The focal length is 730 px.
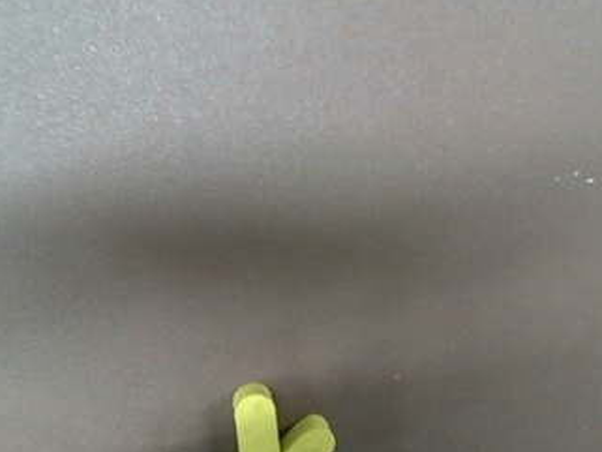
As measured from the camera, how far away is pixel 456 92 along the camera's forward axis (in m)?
0.158

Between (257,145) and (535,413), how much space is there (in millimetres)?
91

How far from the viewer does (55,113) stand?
0.146 metres

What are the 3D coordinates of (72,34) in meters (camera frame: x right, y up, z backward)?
(-0.045, 0.038, -0.145)

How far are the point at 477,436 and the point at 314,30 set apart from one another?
9.9cm

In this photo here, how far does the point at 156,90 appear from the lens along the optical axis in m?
0.148

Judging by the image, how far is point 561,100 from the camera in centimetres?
16.2

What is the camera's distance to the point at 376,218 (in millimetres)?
159

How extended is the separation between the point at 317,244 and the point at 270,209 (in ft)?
0.042

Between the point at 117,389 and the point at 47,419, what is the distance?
0.015m

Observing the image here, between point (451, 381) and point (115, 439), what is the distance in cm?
7.5

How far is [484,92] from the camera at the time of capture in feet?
0.522

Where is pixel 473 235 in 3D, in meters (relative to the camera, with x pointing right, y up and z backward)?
(0.039, -0.002, -0.163)

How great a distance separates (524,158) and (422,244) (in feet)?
0.100

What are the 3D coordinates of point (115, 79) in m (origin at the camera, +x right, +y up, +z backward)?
(-0.037, 0.029, -0.147)

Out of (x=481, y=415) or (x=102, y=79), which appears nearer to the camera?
(x=102, y=79)

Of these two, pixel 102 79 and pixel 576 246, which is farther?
pixel 576 246

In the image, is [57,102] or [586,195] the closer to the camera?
[57,102]

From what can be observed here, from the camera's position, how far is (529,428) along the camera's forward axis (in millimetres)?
170

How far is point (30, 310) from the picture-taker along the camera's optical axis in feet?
0.490

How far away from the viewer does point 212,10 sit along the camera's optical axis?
0.148 m
